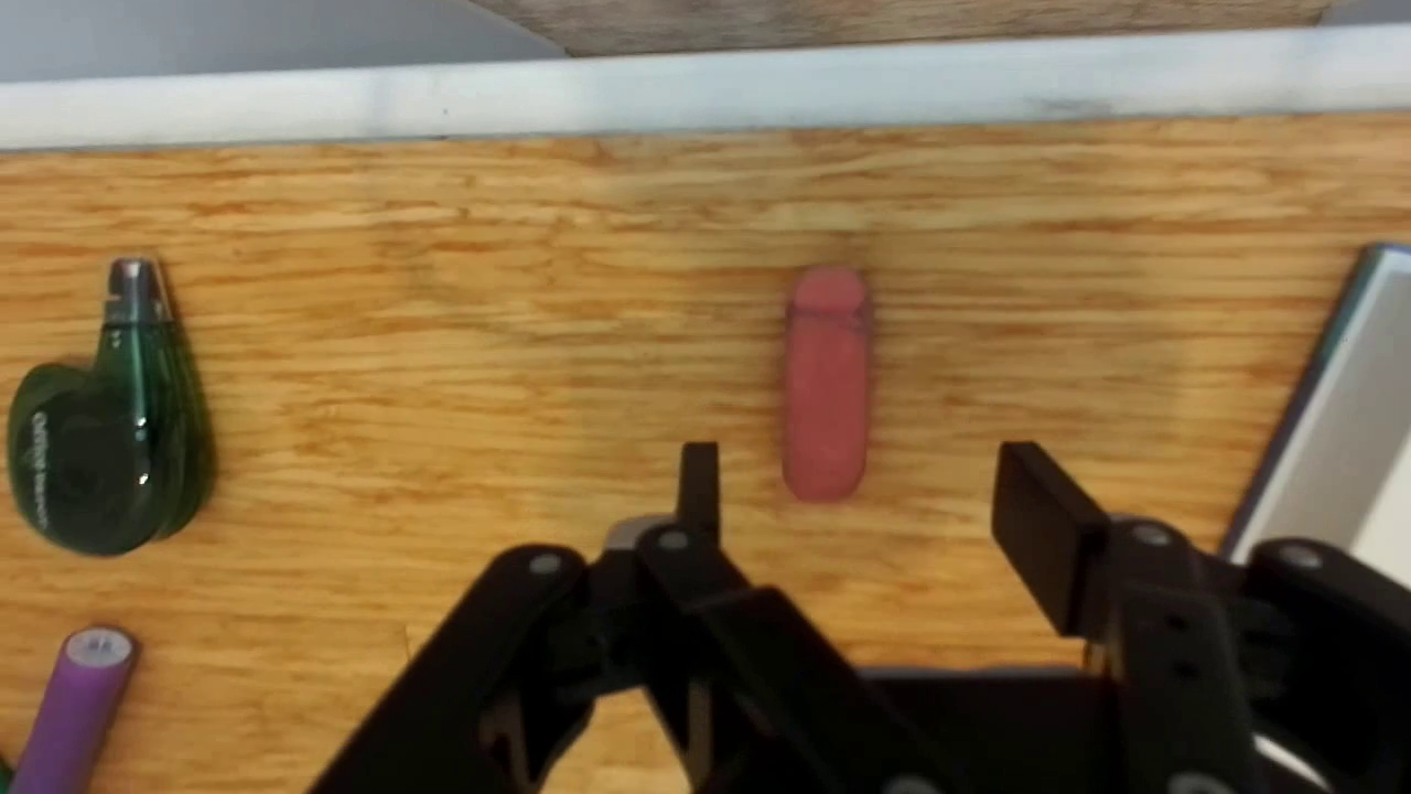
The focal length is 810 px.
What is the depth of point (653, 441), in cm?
21.4
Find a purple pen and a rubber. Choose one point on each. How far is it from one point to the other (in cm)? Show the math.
Purple pen: at (82, 705), depth ≈ 25.3 cm
Rubber: at (828, 385), depth ≈ 18.7 cm
Gap across the image ≈ 24.5 cm
Depth gap = 25.3 − 18.7 = 6.6 cm
Distance = √(gap across the image² + depth gap²) = √(24.5² + 6.6²) = 25.4 cm
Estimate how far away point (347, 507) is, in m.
0.23
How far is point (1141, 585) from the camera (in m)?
0.10
